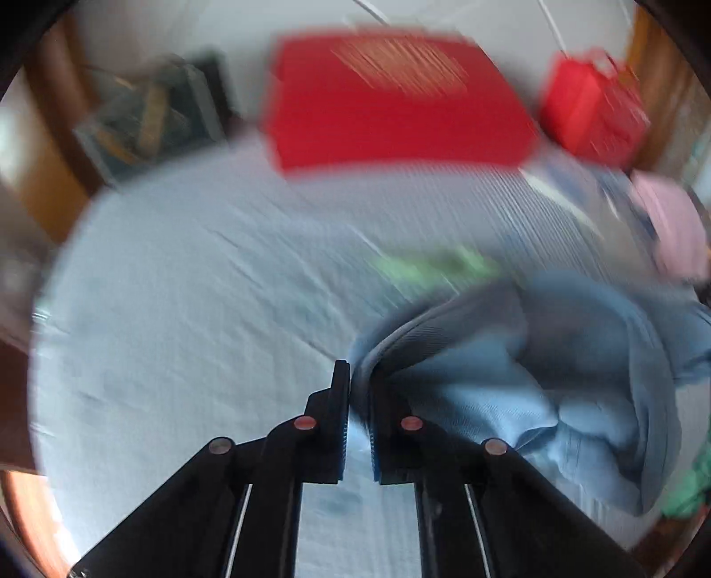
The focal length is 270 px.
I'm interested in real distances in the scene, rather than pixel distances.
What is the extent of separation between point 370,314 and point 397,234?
0.323 ft

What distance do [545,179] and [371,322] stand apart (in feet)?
1.251

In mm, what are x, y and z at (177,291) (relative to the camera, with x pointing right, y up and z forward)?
(-198, 8, 258)

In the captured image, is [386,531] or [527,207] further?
[527,207]

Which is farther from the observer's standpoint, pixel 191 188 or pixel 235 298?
pixel 191 188

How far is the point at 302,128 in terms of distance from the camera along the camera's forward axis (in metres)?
0.260

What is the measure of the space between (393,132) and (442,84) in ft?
0.380

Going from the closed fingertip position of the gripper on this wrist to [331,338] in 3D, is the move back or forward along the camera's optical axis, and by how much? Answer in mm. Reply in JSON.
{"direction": "forward", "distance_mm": 106}

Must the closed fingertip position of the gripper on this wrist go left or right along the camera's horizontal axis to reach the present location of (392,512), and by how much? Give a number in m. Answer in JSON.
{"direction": "right", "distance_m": 0.031}

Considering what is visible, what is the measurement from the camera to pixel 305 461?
6.4cm

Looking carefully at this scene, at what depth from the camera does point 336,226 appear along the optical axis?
0.291 metres

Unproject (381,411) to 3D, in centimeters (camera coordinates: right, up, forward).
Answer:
(0.8, -3.5, 8.1)

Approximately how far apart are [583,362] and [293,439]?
0.269m

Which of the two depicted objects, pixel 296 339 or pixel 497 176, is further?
pixel 497 176

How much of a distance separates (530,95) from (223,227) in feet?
2.520

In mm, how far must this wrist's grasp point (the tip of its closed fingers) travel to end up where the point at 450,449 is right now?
75

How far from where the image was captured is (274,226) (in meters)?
0.294

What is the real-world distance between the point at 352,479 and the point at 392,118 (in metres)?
0.361

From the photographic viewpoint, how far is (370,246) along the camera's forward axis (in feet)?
0.917

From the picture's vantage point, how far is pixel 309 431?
6.9cm

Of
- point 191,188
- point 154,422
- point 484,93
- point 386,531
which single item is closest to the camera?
point 386,531

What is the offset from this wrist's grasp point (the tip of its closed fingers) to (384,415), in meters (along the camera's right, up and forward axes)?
(0.009, -0.001, -0.052)

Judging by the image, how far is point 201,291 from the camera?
25.8 centimetres

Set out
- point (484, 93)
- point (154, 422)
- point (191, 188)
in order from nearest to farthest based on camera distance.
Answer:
point (154, 422)
point (484, 93)
point (191, 188)

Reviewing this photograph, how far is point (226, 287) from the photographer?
0.853 feet

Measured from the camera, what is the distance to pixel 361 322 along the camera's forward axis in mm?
242

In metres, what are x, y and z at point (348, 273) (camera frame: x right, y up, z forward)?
(-0.006, 0.025, 0.265)
